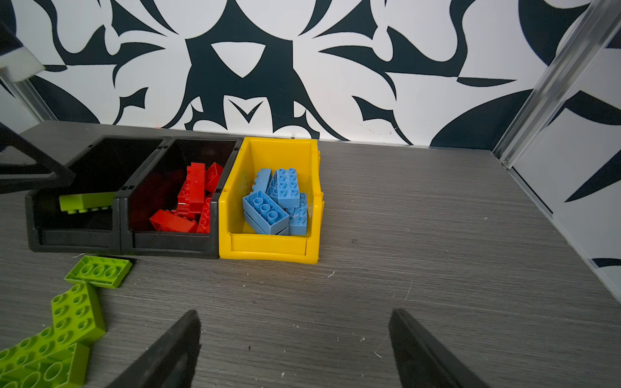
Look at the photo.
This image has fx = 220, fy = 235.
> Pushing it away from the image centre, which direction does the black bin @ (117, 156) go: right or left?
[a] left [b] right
a
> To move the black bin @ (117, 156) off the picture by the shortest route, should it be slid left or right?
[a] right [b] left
b
